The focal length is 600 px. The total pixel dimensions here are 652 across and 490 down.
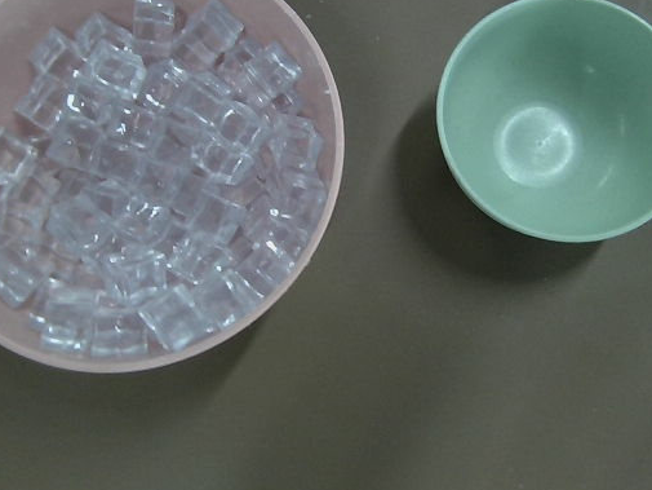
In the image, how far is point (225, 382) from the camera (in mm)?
350

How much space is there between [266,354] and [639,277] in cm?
22.2

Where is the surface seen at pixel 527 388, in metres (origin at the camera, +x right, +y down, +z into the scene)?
(0.114, 0.081, 0.336)

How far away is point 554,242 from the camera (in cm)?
34.7

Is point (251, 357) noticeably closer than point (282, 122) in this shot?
No

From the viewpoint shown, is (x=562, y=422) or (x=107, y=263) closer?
(x=107, y=263)

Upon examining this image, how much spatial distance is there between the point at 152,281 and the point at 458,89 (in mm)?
189

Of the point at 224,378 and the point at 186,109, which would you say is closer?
the point at 186,109

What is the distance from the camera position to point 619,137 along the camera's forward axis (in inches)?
13.02

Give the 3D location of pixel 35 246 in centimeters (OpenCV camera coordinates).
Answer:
(-14.6, 0.0, 31.0)

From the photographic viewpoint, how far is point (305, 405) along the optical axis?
1.129ft

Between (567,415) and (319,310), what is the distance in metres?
0.152

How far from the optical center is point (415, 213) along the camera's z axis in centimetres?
35.5

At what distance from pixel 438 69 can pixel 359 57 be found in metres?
0.050

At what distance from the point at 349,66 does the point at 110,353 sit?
218 millimetres

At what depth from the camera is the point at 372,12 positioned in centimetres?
37.5

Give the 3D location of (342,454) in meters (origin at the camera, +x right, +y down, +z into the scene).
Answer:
(0.010, 0.117, 0.339)

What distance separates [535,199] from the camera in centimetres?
33.8

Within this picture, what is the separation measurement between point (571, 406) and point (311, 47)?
24.0 cm

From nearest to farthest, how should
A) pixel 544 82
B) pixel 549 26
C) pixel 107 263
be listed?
pixel 107 263 < pixel 549 26 < pixel 544 82

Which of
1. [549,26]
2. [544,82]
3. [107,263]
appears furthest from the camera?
[544,82]

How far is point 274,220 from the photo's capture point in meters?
0.302

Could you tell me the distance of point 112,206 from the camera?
1.066ft
